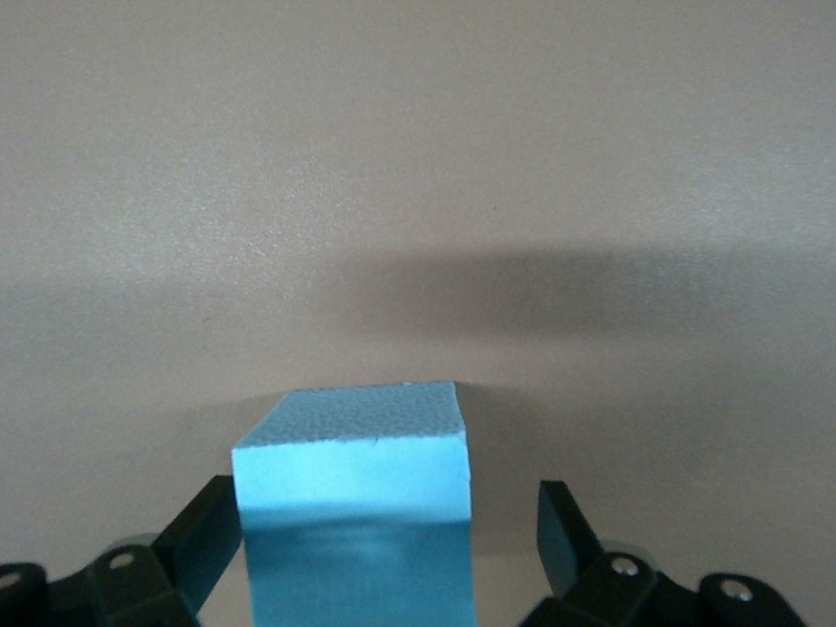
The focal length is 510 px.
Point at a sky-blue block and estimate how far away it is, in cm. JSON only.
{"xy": [353, 476], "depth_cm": 12.3}
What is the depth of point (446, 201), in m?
0.172
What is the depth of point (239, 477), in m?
0.121
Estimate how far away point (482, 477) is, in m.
0.183
